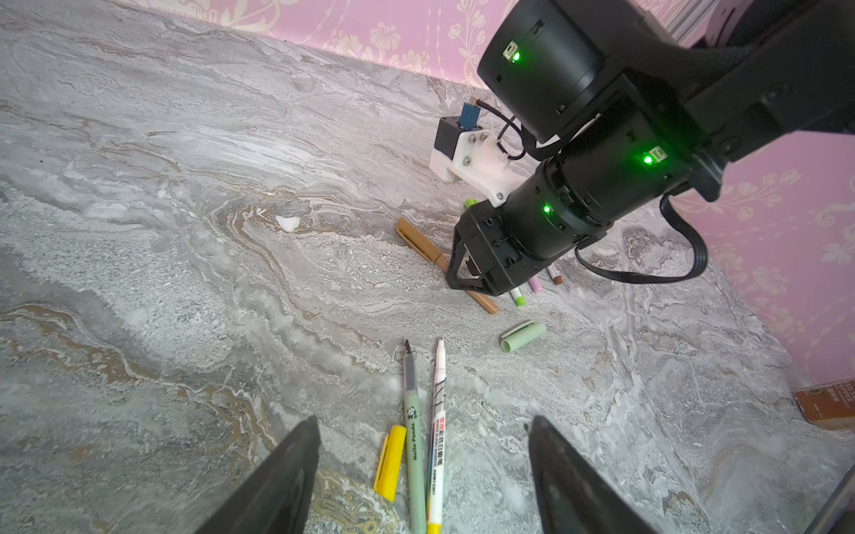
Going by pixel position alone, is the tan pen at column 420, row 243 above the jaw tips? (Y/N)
Y.
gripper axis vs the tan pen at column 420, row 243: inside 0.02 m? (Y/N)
N.
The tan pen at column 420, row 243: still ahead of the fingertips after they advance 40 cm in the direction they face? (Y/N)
N.
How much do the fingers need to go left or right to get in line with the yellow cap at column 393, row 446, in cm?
2.0 cm left.
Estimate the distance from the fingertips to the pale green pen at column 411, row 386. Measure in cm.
15.2 cm.
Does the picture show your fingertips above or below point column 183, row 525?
Above.
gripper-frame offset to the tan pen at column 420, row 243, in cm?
0.1 cm left / 4.0 cm down / 23.3 cm forward.
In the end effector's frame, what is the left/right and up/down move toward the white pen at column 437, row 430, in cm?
1.2 cm right / 12.3 cm down.
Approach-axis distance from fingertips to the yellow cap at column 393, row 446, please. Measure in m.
0.076 m.
